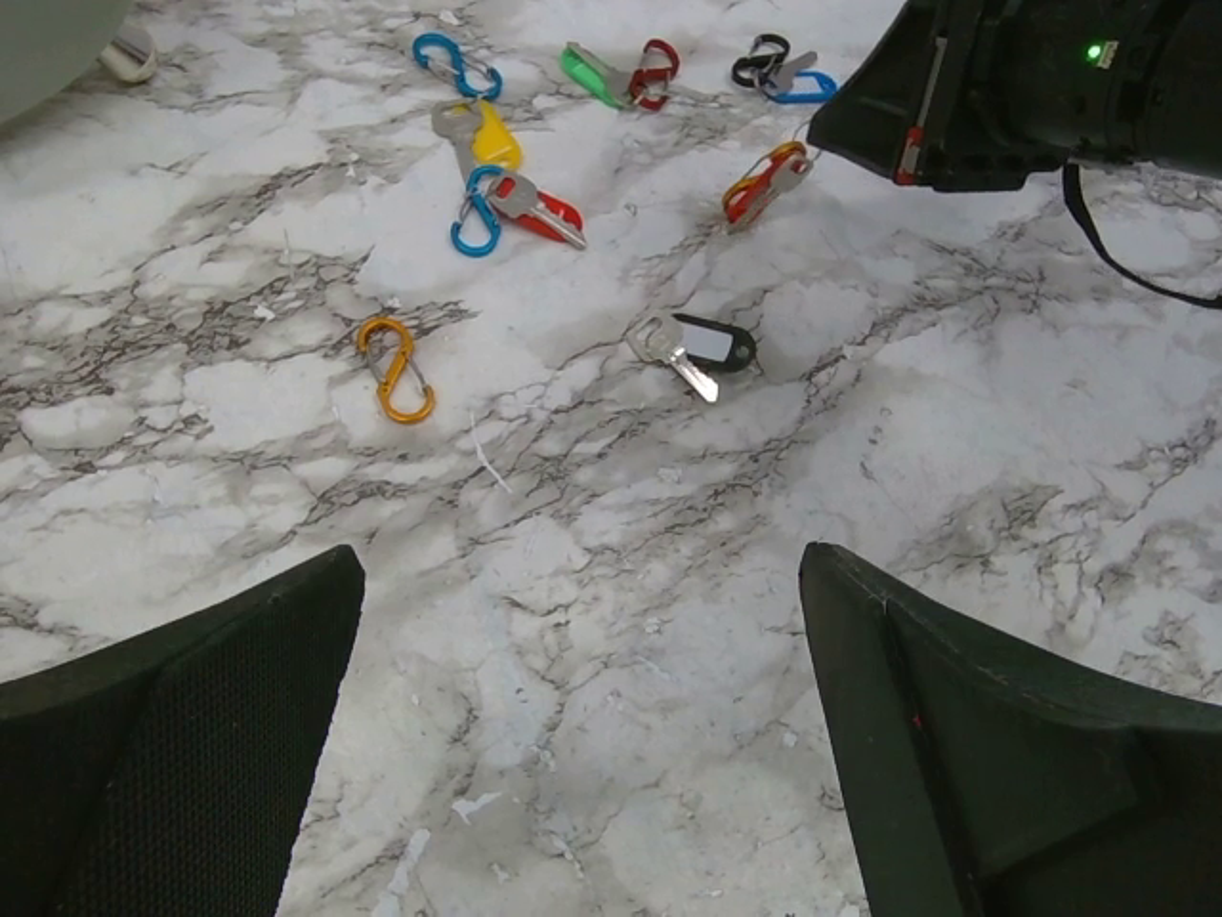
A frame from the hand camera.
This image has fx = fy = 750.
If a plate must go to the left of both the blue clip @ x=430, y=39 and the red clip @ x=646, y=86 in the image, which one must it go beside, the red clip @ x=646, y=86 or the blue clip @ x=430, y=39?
The blue clip
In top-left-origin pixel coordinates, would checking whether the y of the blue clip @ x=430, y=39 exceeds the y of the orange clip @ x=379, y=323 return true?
No
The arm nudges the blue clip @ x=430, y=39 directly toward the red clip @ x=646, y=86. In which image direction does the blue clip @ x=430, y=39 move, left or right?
Right
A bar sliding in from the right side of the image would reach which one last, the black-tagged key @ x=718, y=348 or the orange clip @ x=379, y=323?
The orange clip
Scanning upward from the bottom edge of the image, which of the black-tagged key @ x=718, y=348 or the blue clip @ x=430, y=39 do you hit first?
The black-tagged key
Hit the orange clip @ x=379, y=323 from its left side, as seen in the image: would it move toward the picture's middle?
Yes
